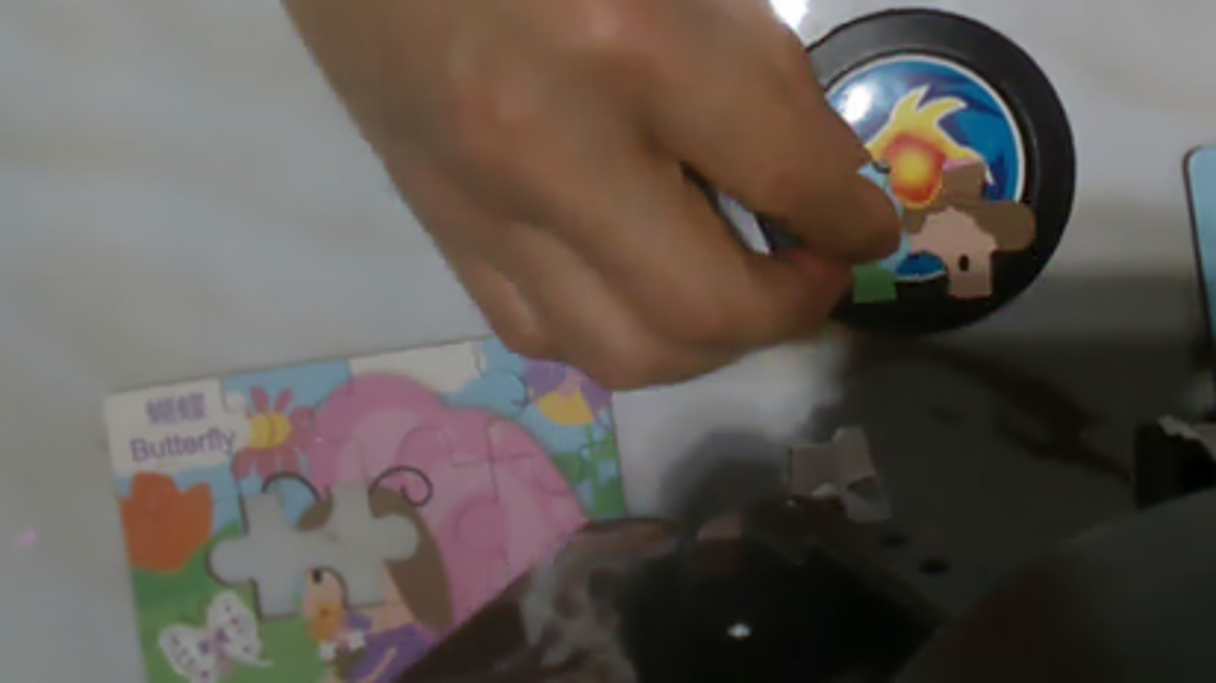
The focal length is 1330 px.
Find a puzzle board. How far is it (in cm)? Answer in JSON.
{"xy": [351, 490], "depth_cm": 32.5}
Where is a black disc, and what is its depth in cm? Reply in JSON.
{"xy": [940, 92], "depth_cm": 29.4}
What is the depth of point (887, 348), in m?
0.326
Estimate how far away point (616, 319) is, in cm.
23.5
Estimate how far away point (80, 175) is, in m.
0.325
